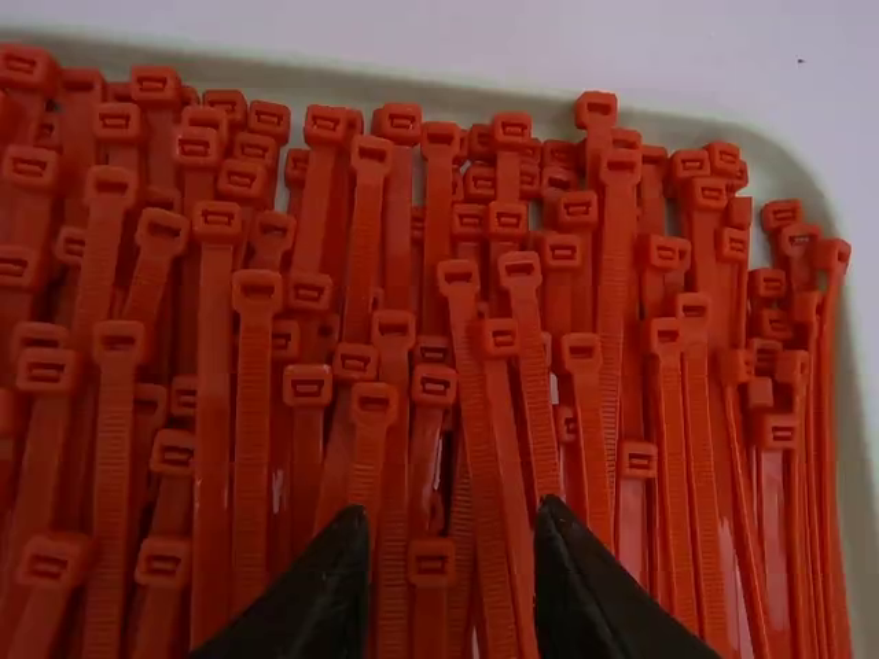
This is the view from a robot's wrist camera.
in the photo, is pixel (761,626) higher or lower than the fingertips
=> lower
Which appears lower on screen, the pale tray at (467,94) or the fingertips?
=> the fingertips
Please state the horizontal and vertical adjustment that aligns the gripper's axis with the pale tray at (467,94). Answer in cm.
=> 0.4 centimeters to the right and 6.8 centimeters up
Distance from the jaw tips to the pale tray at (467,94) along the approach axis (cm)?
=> approximately 7.4 centimeters
